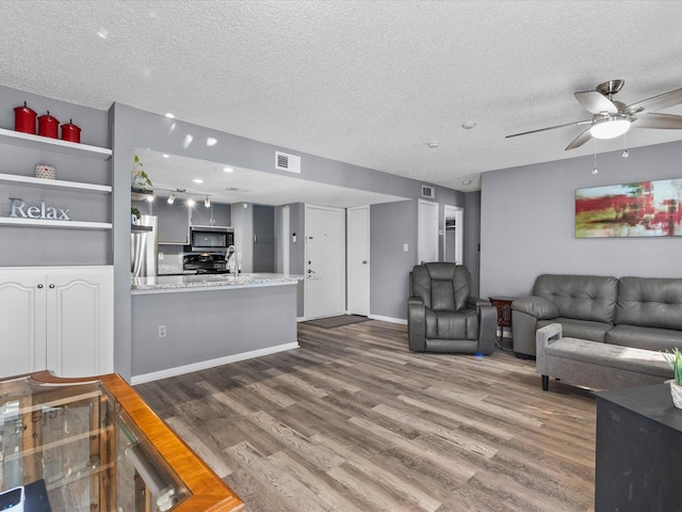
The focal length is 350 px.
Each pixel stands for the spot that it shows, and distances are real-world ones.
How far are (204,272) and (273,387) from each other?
380cm

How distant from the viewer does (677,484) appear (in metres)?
1.16

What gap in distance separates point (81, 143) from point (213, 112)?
1.10 m

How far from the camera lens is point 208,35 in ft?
6.48

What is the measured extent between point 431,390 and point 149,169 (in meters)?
3.65

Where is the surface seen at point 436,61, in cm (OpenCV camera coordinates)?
(61, -125, 223)

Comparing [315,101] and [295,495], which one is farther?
[315,101]

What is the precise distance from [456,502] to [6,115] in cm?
392

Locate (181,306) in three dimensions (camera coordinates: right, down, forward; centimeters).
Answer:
(-161, 51, 352)

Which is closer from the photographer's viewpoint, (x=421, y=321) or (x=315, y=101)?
(x=315, y=101)

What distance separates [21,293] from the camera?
246cm

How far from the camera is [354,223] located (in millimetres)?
6793

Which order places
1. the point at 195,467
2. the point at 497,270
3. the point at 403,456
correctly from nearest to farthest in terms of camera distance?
1. the point at 195,467
2. the point at 403,456
3. the point at 497,270

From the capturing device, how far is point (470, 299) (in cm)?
455

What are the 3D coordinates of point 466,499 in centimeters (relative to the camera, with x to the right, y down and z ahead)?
(61, 119, 170)

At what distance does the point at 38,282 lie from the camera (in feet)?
8.29

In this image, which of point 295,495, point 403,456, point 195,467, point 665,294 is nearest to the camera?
point 195,467

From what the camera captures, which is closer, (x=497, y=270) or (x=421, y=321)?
(x=421, y=321)

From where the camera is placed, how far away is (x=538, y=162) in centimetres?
472

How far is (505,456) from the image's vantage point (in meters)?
2.06

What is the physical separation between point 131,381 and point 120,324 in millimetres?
583

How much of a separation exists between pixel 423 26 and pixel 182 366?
3528mm

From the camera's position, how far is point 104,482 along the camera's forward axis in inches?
43.7
